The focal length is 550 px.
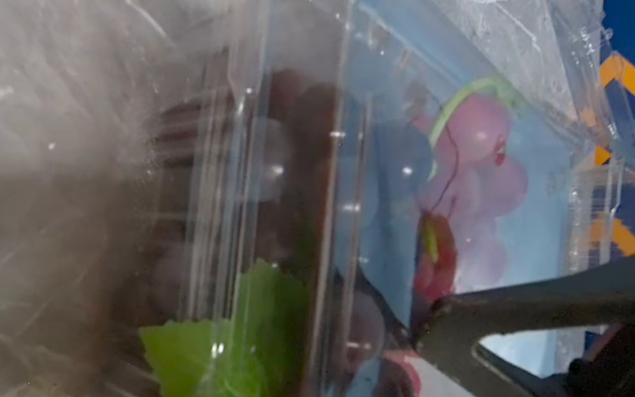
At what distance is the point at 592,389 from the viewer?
157mm

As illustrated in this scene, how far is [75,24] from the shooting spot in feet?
0.436

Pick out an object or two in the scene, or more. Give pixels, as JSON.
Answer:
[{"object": "clear clamshell container", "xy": [319, 174]}]

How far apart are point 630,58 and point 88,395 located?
26.87 inches

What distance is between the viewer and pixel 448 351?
0.445 feet

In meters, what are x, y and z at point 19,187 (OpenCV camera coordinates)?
(-0.070, -0.002, 0.120)

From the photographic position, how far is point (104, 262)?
0.453 ft

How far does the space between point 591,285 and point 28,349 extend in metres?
0.135

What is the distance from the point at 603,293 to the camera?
13.6 cm

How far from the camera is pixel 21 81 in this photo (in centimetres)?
12.1

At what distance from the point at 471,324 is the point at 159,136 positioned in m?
0.094

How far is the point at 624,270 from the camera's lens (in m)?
0.146

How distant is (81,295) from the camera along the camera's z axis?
0.132 meters

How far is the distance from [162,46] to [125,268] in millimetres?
60

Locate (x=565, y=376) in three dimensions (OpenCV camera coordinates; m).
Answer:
(0.069, 0.048, 0.164)
